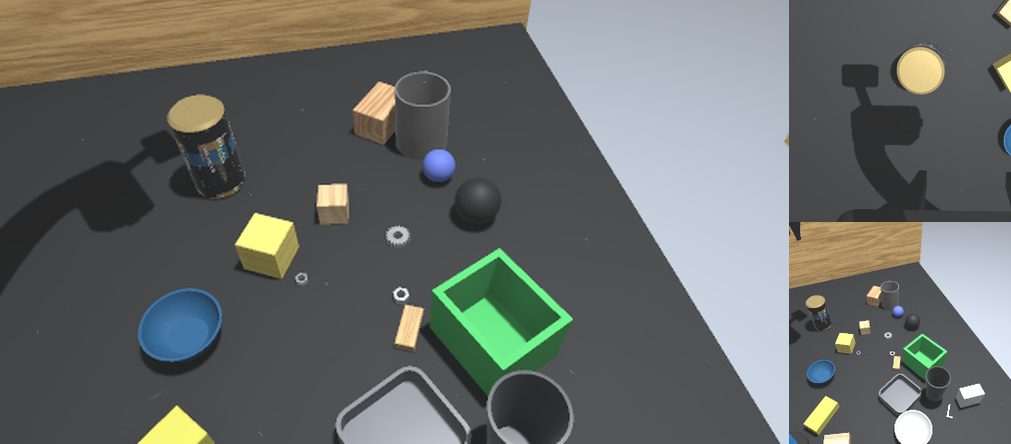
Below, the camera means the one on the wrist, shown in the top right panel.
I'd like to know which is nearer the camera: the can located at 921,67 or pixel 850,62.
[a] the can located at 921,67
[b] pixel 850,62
a
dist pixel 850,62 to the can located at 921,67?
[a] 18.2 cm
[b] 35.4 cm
a
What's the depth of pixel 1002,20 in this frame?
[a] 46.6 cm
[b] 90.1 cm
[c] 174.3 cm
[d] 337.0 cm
a
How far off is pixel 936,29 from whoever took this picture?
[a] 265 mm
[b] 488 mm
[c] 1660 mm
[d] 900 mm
b
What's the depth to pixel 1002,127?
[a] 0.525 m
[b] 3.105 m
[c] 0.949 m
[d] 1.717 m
a
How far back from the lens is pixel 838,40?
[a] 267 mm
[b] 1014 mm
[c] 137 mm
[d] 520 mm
d
